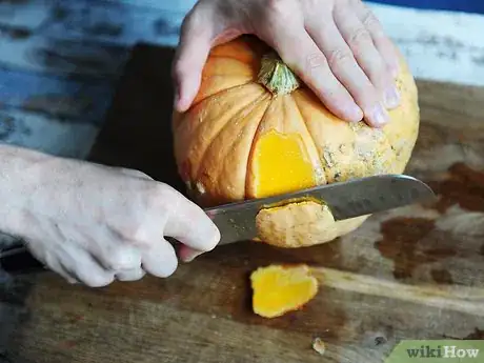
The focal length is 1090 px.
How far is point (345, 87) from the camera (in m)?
0.814
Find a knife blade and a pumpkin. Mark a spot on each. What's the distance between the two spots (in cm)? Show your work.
Knife blade: pixel (327, 194), depth ≈ 80.1 cm
Pumpkin: pixel (281, 141), depth ≈ 80.7 cm
Difference in the image plane ≈ 5.2 cm
Depth difference = 80.7 - 80.1 = 0.6 cm
Total distance = sqrt(difference in the image plane^2 + depth difference^2) = sqrt(5.2^2 + 0.6^2) = 5.2 cm
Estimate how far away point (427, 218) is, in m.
0.898
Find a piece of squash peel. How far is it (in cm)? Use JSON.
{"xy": [281, 289], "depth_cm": 85.9}
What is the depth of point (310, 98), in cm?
81.8
